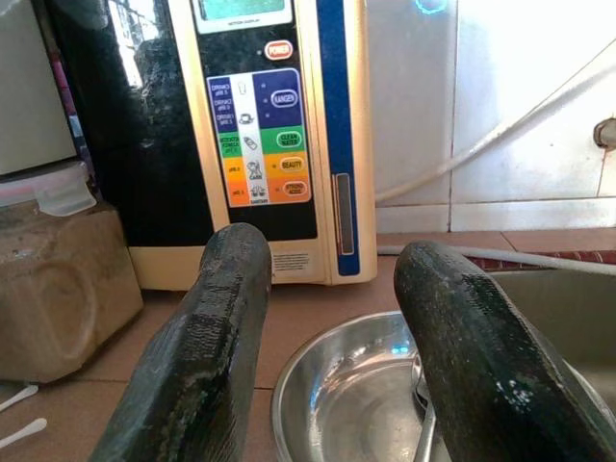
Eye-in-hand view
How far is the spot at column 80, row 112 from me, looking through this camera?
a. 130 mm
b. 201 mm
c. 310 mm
c. 310 mm
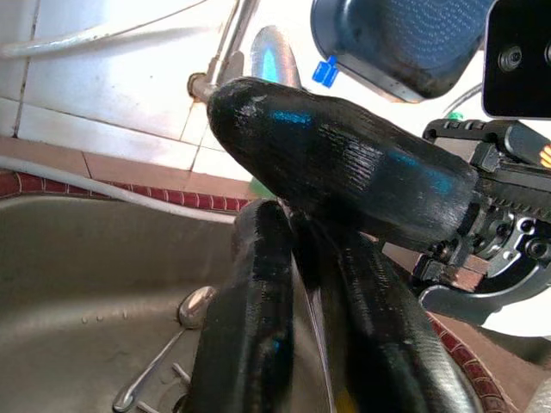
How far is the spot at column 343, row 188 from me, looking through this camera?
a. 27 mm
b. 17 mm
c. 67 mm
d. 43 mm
c. 67 mm
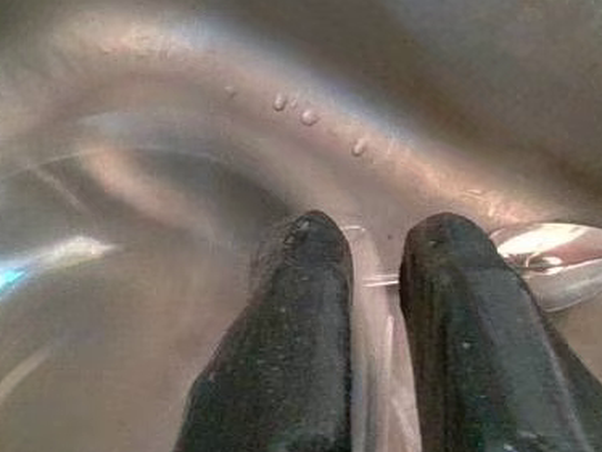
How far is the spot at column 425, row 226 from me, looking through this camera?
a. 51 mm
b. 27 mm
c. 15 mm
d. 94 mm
d. 94 mm
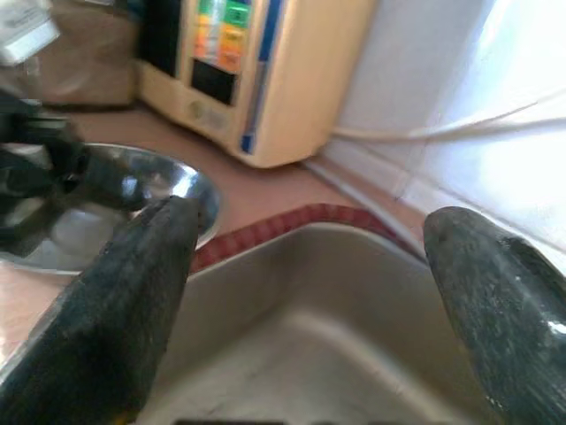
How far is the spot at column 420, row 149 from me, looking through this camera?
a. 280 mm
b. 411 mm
b. 411 mm
